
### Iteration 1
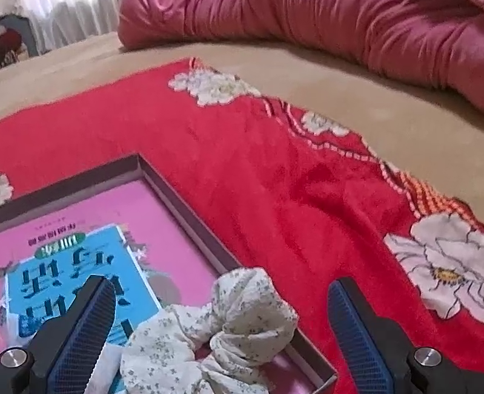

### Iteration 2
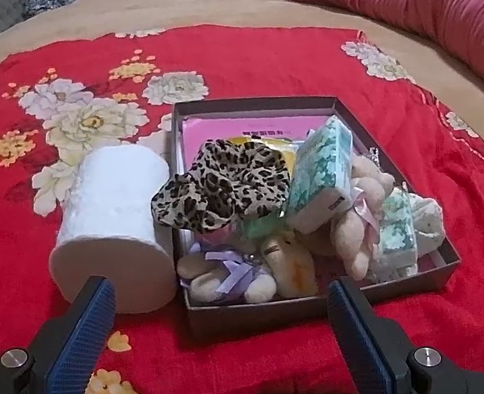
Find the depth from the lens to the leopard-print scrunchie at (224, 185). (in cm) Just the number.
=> 24.3
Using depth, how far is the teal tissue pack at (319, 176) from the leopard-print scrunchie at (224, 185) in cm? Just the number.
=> 6.2
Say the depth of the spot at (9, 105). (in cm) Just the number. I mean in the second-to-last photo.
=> 81.0
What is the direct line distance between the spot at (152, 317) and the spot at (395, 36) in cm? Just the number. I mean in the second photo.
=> 94.1
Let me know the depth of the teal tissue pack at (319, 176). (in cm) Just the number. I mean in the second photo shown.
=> 23.7
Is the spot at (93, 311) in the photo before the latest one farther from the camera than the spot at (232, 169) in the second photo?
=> No.
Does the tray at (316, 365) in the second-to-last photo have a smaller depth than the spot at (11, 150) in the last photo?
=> Yes.
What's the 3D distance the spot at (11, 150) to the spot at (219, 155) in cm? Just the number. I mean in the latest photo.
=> 33.0
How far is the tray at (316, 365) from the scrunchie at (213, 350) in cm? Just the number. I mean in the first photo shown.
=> 5.2
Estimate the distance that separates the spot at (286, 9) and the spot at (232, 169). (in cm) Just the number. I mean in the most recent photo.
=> 97.2
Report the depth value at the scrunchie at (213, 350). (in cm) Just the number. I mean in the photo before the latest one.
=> 17.1
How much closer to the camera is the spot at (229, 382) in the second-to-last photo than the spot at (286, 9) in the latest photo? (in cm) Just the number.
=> 90.6
